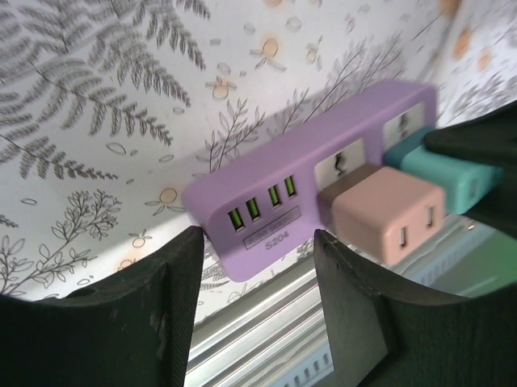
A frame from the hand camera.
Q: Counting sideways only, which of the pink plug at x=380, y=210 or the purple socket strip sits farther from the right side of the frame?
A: the purple socket strip
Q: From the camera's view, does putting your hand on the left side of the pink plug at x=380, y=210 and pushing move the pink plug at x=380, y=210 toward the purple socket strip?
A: no
